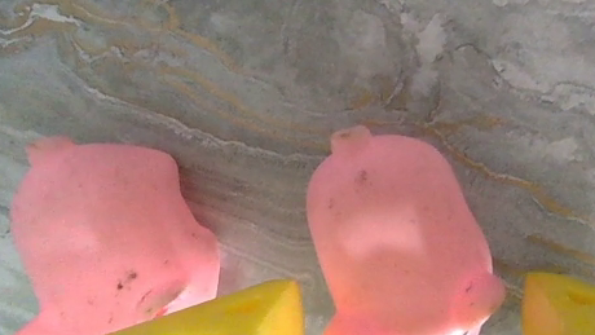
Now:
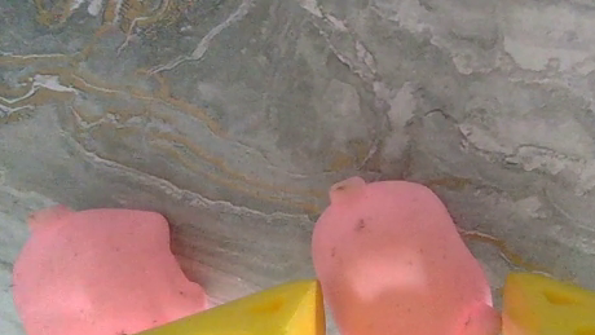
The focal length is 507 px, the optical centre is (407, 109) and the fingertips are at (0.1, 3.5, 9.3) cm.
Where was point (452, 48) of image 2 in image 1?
out of view
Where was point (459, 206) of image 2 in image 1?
[491, 147]
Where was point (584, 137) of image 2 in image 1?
out of view
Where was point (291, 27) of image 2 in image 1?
out of view
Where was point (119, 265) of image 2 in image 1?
[126, 205]
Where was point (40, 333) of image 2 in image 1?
[42, 271]
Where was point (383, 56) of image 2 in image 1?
out of view
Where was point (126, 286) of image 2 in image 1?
[133, 226]
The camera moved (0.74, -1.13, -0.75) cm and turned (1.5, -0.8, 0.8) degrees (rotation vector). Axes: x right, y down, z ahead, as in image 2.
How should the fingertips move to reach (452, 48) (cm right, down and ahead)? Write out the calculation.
Match in image 1: out of view, so can't triangulate
Estimated depth ≈ 11.3 cm
Right of the camera = (x - centre x) × depth / focal length = (452 - 407) × 11.3 / 507 = 1.0 cm
Down from the camera = (y - centre y) × depth / focal length = (48 - 109) × 11.3 / 507 = -1.4 cm
Offset = (right, down, depth) - fingertips = (1.0, -1.4, 11.3) - (0.1, 3.5, 9.3) = (0.9, -4.9, 2.0) cm
Would closing now pinch that exact spot? no
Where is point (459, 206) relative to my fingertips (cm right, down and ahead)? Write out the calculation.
Match in image 1: (491, 147)
Lens distortion: small
Corrected for the turn = (491, 147) rotated by (-1.5, 0.8, -0.8) degrees = (499, 159)
Parallax in y = 159 - 206 = -47 px
Pixels from centre = 159 - 109 = 50 px
Depth = (focal length × move down - pixels from centre × move ahead) / parallax = (507 × (-1.13) - 50 × (-0.75)) / (-47) = (-572.91 - (-37.5)) / (-47) = -535.41 / (-47) = 11.4 cm
Right of the camera = (x - centre x) × depth / focal length = (459 - 407) × 11.4 / 507 = 1.2 cm
Down from the camera = (y - centre y) × depth / focal length = (206 - 109) × 11.4 / 507 = 2.2 cm
Offset = (right, down, depth) - fingertips = (1.2, 2.2, 11.4) - (0.1, 3.5, 9.3) = (1.1, -1.3, 2.1) cm
Would closing now pinch that exact spot? no
